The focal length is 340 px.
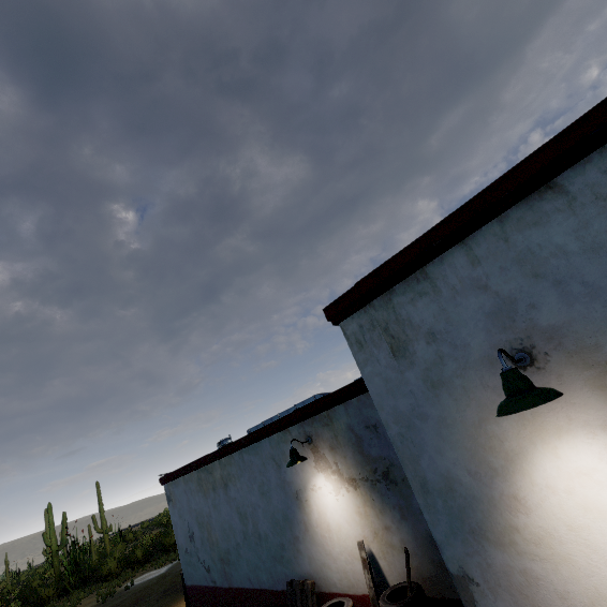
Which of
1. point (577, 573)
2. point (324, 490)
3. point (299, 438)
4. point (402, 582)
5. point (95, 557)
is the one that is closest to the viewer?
point (577, 573)

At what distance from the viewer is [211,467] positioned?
954cm

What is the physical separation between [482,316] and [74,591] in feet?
125

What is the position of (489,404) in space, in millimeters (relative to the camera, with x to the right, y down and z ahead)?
(1706, 943, 3167)

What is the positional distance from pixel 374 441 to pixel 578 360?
3778 millimetres

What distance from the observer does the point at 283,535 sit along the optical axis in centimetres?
744

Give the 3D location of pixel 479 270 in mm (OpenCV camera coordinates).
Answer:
(1628, -291, 3247)

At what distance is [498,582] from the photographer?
3087 mm

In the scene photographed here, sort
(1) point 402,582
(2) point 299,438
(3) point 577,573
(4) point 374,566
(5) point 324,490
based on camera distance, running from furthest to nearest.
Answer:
(2) point 299,438 → (5) point 324,490 → (4) point 374,566 → (1) point 402,582 → (3) point 577,573

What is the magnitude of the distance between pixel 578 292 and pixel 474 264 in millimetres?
810

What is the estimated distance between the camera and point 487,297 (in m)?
3.20

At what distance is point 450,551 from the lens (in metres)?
3.38

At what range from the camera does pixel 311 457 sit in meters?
6.87

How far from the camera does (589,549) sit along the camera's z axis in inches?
105

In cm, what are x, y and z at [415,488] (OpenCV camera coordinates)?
(120, 201, 365)

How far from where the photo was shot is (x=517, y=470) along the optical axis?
3003 mm

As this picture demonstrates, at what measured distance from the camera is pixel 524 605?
294 centimetres

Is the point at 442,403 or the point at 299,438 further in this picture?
the point at 299,438

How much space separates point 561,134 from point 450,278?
136 cm

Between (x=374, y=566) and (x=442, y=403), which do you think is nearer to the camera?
(x=442, y=403)

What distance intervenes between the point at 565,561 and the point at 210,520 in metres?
9.38

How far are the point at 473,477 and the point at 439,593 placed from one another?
3.29m

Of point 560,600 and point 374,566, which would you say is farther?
point 374,566
